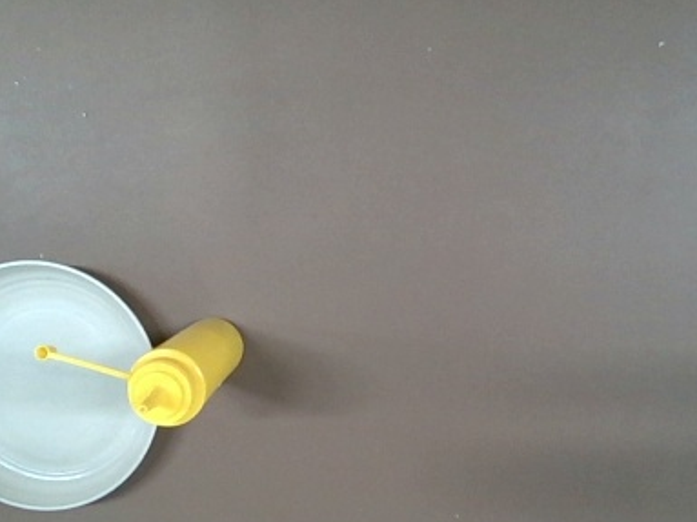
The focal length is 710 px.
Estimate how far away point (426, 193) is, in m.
0.525
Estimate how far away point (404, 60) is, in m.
0.514
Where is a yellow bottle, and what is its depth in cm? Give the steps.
Position in the image: (186, 368)
Opposite edges: (167, 341), (205, 401)
Span in pixels = √((205 - 167)² + (401 - 341)²) = 71 px
True span ≈ 4.4 cm
Distance from the camera = focal length × true span / span in pixels = 710 × 4.4 / 71 = 44.0 cm
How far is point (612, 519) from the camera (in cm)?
54.9
